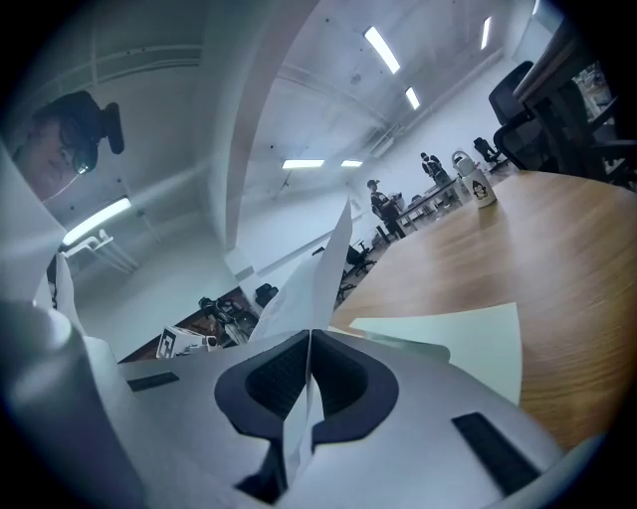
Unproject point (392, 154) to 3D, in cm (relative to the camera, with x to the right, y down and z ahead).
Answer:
(285.9, -377.0, 459.9)

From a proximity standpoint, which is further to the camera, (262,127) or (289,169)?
(289,169)

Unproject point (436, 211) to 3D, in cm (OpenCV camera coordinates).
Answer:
(378.4, -140.9, 386.8)

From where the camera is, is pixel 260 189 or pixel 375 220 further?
pixel 375 220

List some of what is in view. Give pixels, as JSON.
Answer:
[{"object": "paper", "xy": [309, 284]}, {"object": "folder", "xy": [468, 342]}]

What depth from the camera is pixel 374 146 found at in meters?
4.496

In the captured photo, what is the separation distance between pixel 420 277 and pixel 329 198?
5188 mm

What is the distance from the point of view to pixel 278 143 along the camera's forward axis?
9.049 feet

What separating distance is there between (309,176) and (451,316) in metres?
5.074

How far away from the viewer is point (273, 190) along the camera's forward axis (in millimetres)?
4030

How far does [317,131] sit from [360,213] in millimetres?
3440

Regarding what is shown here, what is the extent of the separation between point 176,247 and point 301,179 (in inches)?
147.91

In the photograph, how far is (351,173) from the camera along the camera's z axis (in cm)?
590.9

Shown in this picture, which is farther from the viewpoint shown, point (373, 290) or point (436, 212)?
point (436, 212)

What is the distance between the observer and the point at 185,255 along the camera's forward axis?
250.4 cm

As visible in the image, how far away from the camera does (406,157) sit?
4.328m

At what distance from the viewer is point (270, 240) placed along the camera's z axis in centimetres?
359.3

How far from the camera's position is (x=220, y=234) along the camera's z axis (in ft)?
8.366
